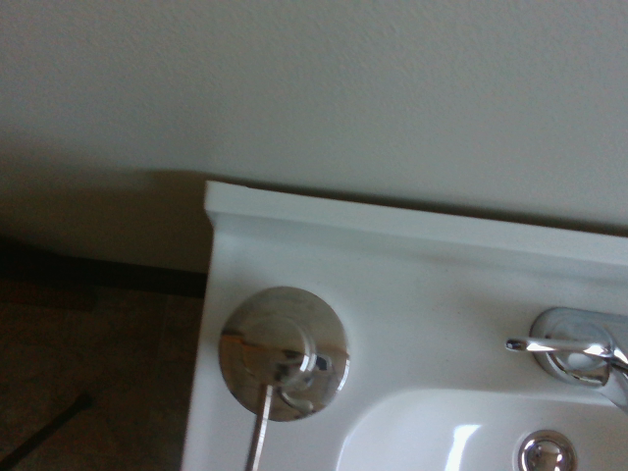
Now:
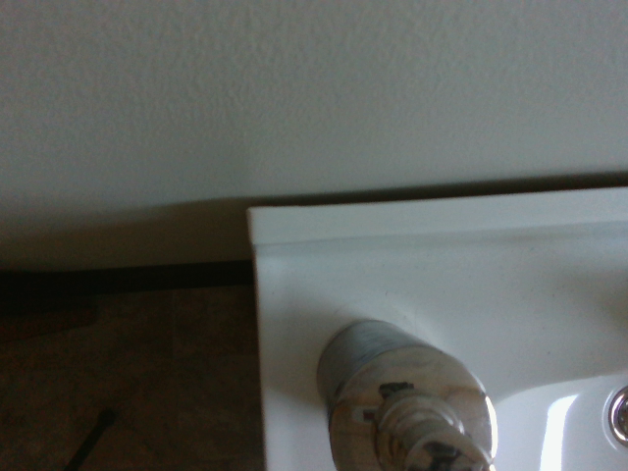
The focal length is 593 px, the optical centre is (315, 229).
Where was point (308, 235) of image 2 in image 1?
[254, 213]
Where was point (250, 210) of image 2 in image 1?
[207, 182]
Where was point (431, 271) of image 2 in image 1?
[359, 271]
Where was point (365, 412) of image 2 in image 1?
[245, 332]
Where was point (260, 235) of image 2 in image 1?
[212, 203]
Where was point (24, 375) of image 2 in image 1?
[16, 346]
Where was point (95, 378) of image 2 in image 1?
[81, 362]
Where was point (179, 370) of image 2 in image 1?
[160, 370]
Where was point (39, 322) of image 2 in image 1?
[40, 292]
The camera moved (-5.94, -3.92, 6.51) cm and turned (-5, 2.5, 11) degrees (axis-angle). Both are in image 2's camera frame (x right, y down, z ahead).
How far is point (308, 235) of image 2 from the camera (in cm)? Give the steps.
Match in image 1: (254, 213)
Lens distortion: small
With the camera's turn undone = (254, 213) rotated by (5, -2.5, -11) degrees = (221, 176)
Disparity in x = 221 - 308 = -87 px
Pixels from centre = 221 - 315 = -94 px
Depth = (focal length * move right - pixels from centre * move ahead) / disparity = (593 * (-5.94) - (-94) * 6.51) / (-87) = (-3522.42 - (-611.94)) / (-87) = -2910.48 / (-87) = 33.5 cm
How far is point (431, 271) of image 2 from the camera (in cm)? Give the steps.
Match in image 1: (359, 271)
Lens distortion: small
With the camera's turn undone = (359, 271) rotated by (5, -2.5, -11) degrees = (335, 213)
Disparity in x = 335 - 431 = -96 px
Pixels from centre = 335 - 315 = 20 px
Depth = (focal length * move right - pixels from centre * move ahead) / disparity = (593 * (-5.94) - 20 * 6.51) / (-96) = (-3522.42 - 130.2) / (-96) = -3652.62 / (-96) = 38.0 cm
